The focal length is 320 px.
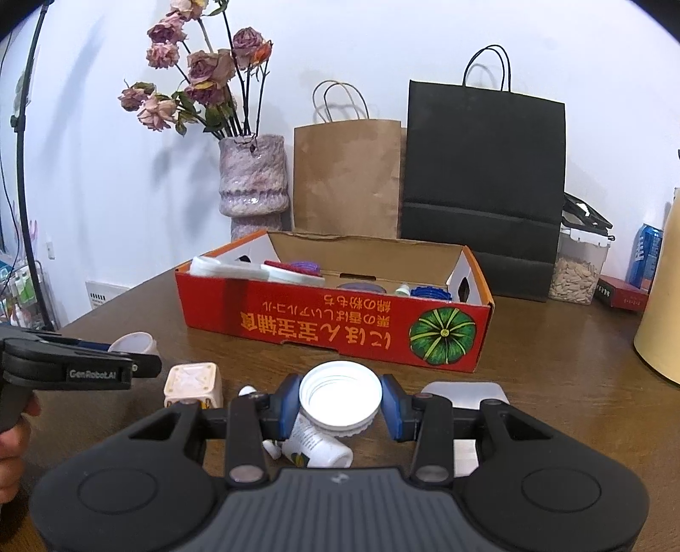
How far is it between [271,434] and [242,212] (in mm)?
493

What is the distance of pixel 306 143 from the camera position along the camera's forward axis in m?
0.52

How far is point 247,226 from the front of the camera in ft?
1.78

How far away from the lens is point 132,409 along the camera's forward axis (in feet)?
0.70

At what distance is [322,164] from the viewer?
51.6 centimetres

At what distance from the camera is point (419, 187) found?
43.5 centimetres

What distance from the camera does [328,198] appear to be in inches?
20.67

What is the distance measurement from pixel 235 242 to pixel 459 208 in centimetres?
32.9

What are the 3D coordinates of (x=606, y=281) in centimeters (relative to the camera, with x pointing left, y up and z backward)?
(-47.7, 4.6, -41.9)

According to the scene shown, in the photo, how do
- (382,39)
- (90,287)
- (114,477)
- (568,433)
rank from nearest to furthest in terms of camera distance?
(114,477) → (568,433) → (382,39) → (90,287)

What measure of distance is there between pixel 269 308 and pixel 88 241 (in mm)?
1070

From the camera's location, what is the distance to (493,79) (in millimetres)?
408

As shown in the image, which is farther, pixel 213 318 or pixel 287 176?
pixel 287 176

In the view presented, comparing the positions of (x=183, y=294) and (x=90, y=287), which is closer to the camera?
(x=183, y=294)

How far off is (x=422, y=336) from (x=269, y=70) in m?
0.61

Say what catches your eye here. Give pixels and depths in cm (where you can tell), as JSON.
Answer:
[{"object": "seed jar", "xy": [578, 271], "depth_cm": 40.5}, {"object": "cream container", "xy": [663, 306]}, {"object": "white screw lid", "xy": [340, 397], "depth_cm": 13.3}, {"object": "blue can", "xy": [646, 254]}]

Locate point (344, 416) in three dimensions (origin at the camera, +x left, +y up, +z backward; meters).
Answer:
(-0.001, -0.045, -0.125)

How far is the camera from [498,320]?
372 millimetres
